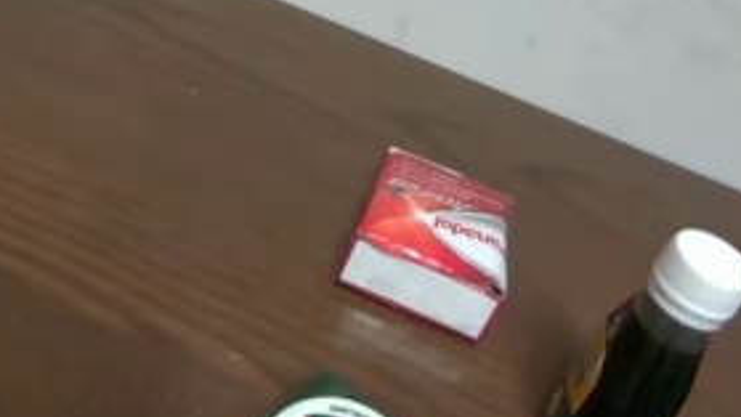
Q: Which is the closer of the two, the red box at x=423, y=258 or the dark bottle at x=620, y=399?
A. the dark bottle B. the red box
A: A. the dark bottle
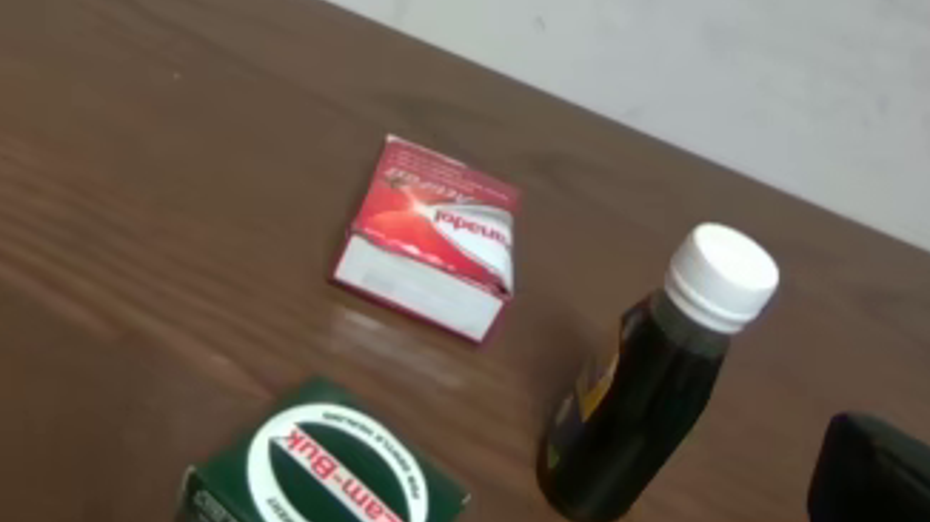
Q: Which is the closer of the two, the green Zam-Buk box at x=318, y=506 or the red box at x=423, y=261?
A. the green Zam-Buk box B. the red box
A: A. the green Zam-Buk box
